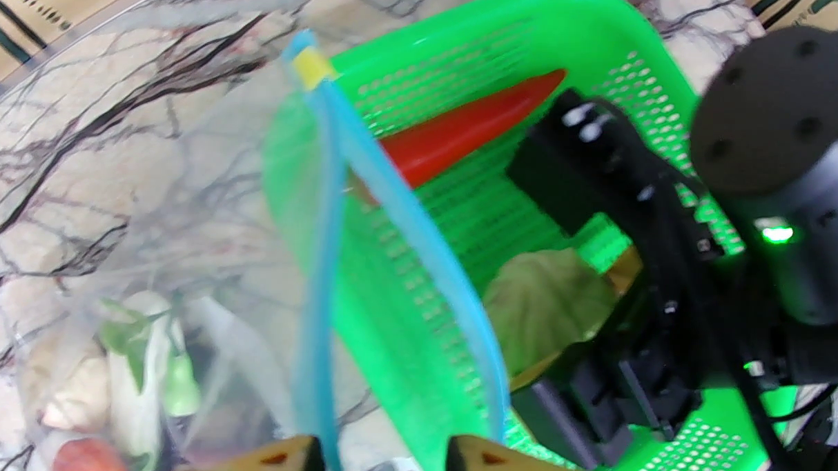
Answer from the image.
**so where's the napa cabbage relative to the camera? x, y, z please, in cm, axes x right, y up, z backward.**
8.4, -4.1, -23.4

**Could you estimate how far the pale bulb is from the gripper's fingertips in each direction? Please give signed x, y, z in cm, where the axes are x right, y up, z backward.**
-23.2, -8.1, -16.6

